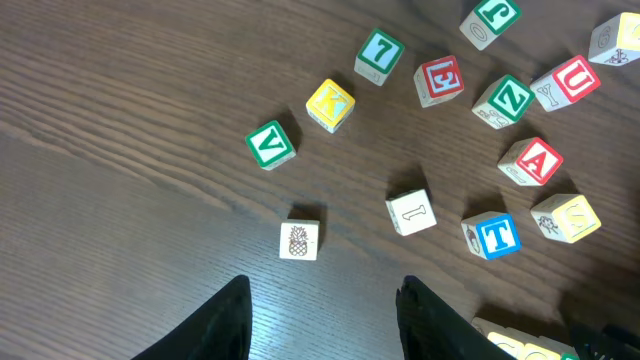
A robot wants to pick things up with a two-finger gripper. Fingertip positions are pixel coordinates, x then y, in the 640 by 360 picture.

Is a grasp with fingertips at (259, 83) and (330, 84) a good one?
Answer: No

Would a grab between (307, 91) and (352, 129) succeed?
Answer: Yes

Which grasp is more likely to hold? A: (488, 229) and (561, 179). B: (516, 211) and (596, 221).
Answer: B

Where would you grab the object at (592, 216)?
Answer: [[523, 246], [594, 193]]

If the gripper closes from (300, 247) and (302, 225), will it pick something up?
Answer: No

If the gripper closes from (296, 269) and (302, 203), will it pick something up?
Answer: Yes

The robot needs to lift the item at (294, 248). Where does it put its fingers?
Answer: [[273, 235], [330, 237]]

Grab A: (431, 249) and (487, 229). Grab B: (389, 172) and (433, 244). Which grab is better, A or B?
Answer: B

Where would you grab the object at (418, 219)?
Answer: [[379, 221], [434, 200]]

